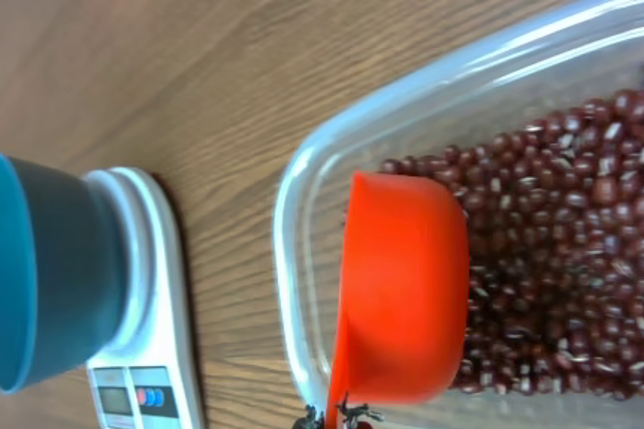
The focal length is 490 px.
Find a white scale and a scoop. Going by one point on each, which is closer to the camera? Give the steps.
White scale: at (142, 374), depth ≈ 37.1 cm
Scoop: at (404, 277), depth ≈ 10.7 cm
Compare the depths: 10.7 < 37.1
Closer: scoop
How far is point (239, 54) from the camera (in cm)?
31.6
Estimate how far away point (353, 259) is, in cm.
10.7
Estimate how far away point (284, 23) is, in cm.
28.7
